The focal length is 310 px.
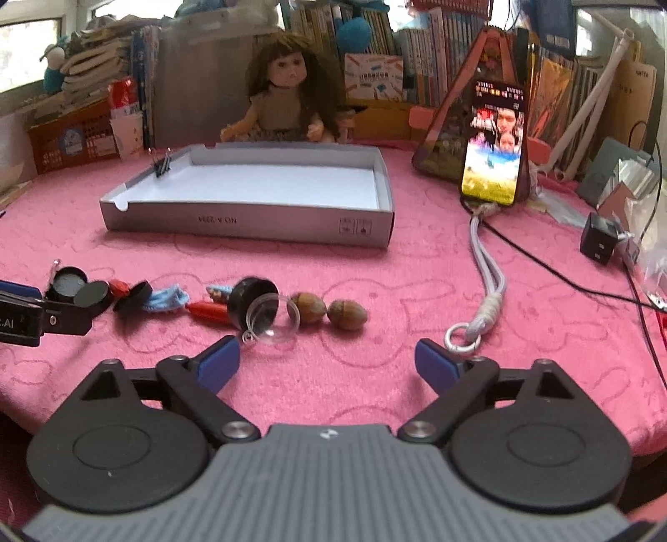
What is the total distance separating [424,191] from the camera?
38.7 cm

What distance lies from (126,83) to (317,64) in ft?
1.267

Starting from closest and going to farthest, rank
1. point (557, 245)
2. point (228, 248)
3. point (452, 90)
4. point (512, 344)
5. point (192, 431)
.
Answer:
point (192, 431) → point (512, 344) → point (228, 248) → point (557, 245) → point (452, 90)

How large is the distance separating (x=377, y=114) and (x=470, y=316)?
0.494 metres

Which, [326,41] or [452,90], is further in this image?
[326,41]

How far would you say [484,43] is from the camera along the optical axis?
0.300 m

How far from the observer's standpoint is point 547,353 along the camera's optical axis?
0.168m

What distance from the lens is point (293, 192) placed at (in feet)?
1.183

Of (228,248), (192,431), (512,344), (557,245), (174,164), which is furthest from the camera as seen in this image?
(174,164)

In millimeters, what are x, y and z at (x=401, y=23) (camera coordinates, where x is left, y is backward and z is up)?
(-164, -539, 556)

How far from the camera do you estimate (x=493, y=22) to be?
1.532ft

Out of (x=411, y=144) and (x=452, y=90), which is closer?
(x=452, y=90)

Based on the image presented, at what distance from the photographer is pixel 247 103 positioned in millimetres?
556

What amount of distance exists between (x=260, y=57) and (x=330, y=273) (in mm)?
424

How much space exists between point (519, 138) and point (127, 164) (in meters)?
0.675

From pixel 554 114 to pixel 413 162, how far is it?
1.310 feet

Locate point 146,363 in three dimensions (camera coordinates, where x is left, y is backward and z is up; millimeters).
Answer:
(109, -157, -59)

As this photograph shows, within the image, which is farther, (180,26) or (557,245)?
(180,26)

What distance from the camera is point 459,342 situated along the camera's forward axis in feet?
0.591

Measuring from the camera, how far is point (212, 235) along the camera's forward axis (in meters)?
0.275

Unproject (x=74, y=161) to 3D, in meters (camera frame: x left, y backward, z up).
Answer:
(0.660, -0.568, 0.271)

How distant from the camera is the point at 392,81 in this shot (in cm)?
53.3
